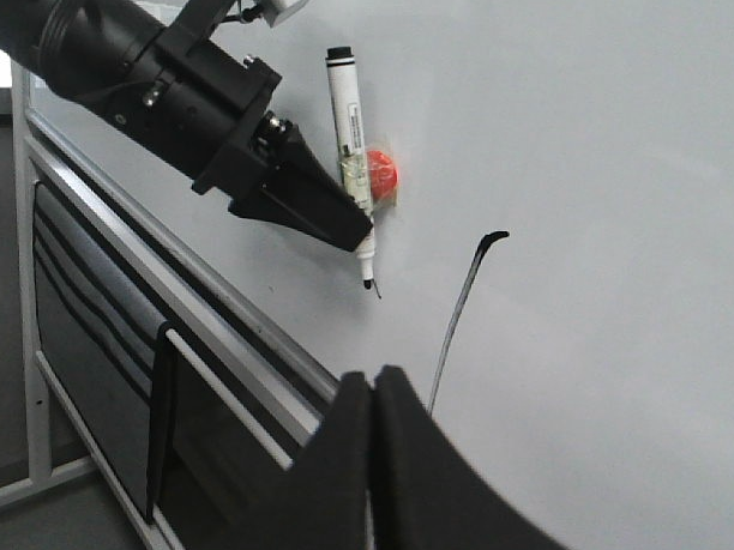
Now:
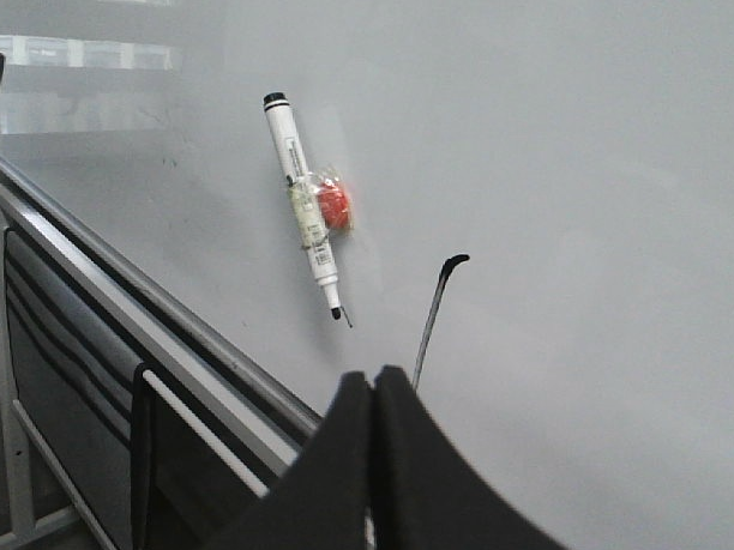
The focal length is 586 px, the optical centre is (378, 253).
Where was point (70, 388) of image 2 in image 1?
[93, 342]
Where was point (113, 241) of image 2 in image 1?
[143, 199]
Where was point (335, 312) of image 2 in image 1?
[366, 283]
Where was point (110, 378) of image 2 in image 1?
[134, 334]
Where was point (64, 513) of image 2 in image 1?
[81, 463]
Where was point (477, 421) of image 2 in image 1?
[504, 399]
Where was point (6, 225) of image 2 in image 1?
[36, 179]
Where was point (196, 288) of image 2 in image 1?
[224, 250]
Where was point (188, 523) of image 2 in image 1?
[203, 480]
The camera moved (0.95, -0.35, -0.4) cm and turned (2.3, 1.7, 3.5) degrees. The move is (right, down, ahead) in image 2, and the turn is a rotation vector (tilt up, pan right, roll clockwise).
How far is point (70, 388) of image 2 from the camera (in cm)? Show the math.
Same point in image 1: (93, 342)
Lens distortion: small
Without the rotation = (93, 342) rotated by (-2.3, -1.7, -3.5) degrees = (76, 386)
Disparity in x = 76 - 70 = 6 px, too small to triangulate
Estimated depth ≈ 74.5 cm
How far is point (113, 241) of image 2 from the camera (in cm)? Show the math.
Same point in image 1: (143, 199)
Lens distortion: small
Without the rotation = (143, 199) rotated by (-2.3, -1.7, -3.5) degrees = (121, 237)
Disparity in x = 121 - 113 = 8 px, too small to triangulate
Estimated depth ≈ 58.5 cm
